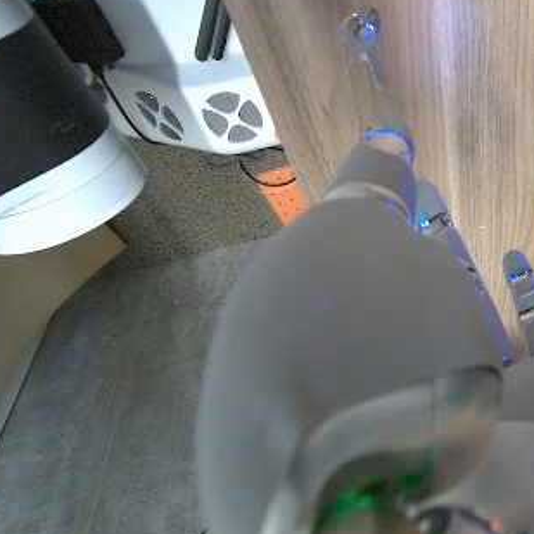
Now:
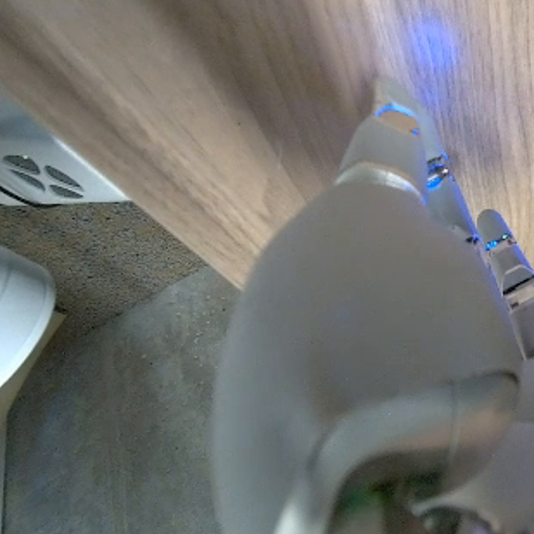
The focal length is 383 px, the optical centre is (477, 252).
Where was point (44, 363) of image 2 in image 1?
[94, 284]
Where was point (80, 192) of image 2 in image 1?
[181, 135]
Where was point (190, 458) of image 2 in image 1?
[185, 403]
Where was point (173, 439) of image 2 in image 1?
[176, 381]
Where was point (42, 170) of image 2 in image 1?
[160, 109]
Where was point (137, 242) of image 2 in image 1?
[204, 201]
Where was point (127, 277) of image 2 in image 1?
[186, 229]
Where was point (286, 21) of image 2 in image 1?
out of view
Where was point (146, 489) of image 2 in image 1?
[137, 419]
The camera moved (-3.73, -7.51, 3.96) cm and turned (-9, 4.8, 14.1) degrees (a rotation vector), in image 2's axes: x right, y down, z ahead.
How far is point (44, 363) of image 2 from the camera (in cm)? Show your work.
In image 1: (94, 284)
Lens distortion: small, but non-square pixels can throw off triangulation
Depth by eye ≈ 107.3 cm
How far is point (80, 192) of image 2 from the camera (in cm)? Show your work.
In image 1: (181, 135)
Lens distortion: small, but non-square pixels can throw off triangulation
Depth by eye ≈ 63.2 cm
